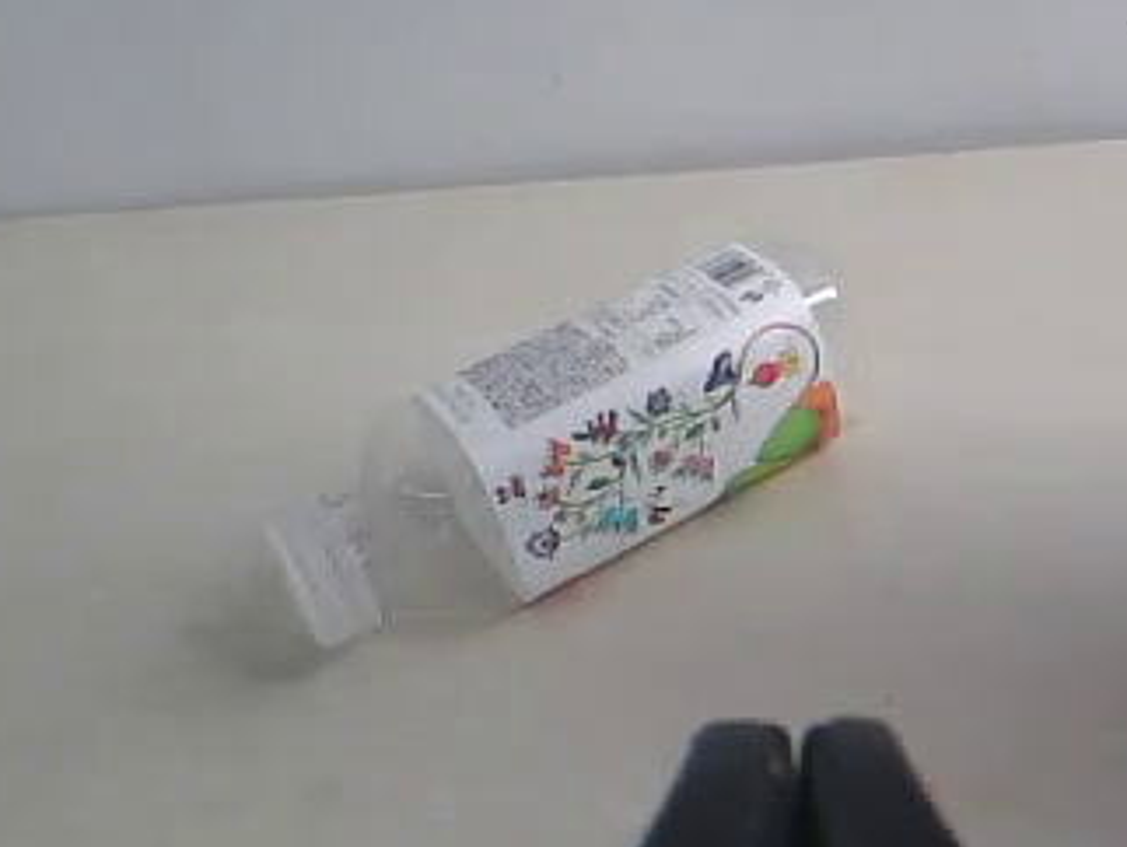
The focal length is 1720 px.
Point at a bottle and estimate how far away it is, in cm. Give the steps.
Pixel: (589, 463)
Endpoints: (498, 350), (606, 566)
Size in pixels = √((606 − 498)² + (566 − 350)²) = 241 px
Real size ≈ 7.2 cm
Distance = focal length × real size / size in pixels = 1720 × 7.2 / 241 = 51.4 cm
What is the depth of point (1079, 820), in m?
0.40
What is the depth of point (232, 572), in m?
0.56
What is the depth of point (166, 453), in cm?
64.0
